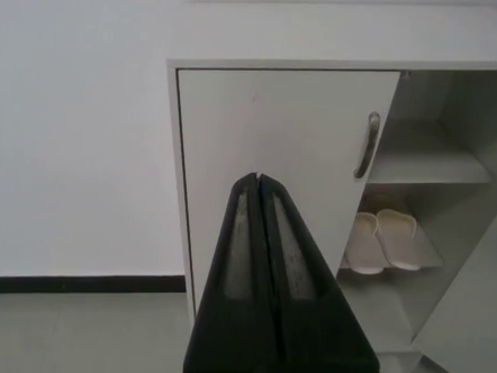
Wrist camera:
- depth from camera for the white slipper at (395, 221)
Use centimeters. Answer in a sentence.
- In camera coordinates, the white slipper at (395, 221) has a depth of 82.8 cm.
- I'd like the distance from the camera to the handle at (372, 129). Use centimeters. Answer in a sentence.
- Seen from the camera, the handle at (372, 129) lies at a depth of 46.5 cm.
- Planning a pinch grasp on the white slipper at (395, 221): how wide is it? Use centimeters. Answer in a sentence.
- The physical width of the white slipper at (395, 221) comes out to 7.8 cm.
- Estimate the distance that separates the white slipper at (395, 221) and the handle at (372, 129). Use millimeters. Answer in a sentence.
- The white slipper at (395, 221) and the handle at (372, 129) are 433 mm apart.
